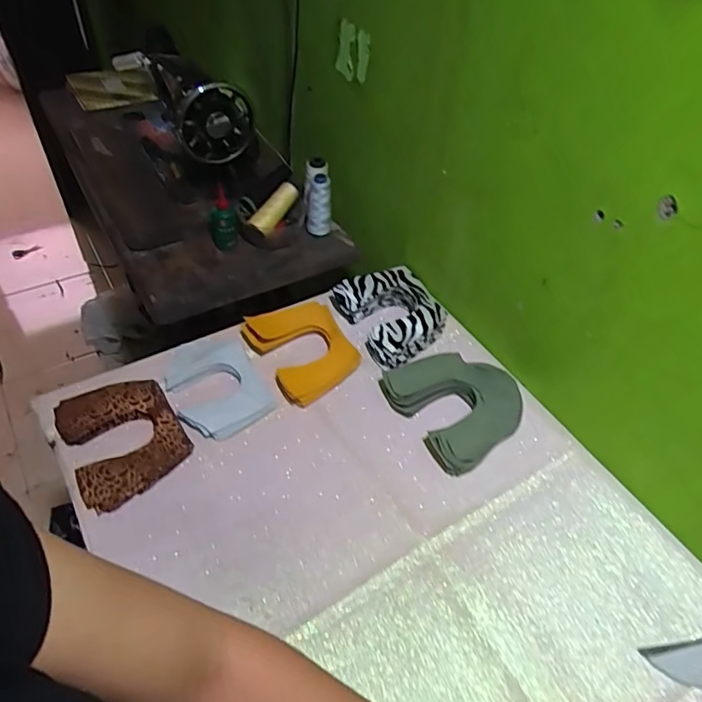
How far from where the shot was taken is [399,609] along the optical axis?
23.19 inches

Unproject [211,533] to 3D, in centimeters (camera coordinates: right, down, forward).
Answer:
(-16.4, 21.5, 63.7)

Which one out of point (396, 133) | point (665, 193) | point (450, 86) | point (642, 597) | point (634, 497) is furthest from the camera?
point (396, 133)

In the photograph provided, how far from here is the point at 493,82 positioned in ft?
2.587

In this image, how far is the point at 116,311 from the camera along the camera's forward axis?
166.8 centimetres

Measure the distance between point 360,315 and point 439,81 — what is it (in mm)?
380

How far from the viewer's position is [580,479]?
2.338 feet

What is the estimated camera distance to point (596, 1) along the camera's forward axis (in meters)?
0.597

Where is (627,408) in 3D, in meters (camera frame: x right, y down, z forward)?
(0.344, 0.072, 0.674)

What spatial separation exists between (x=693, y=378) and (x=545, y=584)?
0.921ft

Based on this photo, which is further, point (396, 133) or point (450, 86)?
point (396, 133)

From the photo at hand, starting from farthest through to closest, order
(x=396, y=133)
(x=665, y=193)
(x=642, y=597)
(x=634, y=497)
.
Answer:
(x=396, y=133) → (x=634, y=497) → (x=642, y=597) → (x=665, y=193)

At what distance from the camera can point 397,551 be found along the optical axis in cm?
62.9

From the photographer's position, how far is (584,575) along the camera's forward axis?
628mm

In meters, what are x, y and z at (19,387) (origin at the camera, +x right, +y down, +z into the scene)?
(-1.125, 0.123, 1.838)

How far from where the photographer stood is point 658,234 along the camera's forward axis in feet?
1.835

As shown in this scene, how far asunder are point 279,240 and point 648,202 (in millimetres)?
619

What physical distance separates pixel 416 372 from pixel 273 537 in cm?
30.4

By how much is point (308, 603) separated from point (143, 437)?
0.316m

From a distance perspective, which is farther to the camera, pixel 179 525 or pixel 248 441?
pixel 248 441

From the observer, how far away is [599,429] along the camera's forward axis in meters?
0.719

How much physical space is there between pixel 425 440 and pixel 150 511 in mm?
358

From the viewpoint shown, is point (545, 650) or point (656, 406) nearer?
point (545, 650)
